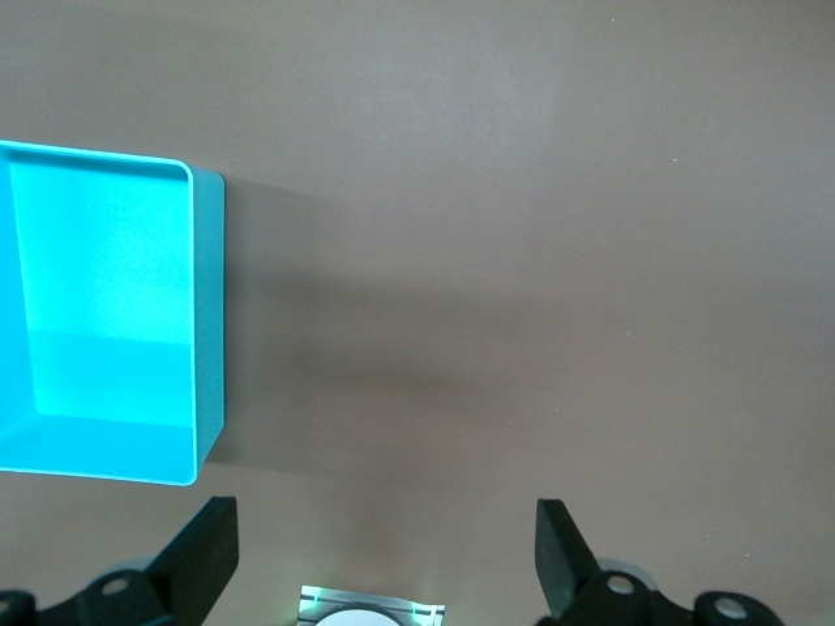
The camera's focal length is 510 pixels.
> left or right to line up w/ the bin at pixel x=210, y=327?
left
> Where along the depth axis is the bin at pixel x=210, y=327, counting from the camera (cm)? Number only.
52.4
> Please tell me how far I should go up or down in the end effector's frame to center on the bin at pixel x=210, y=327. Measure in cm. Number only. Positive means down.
-2.1
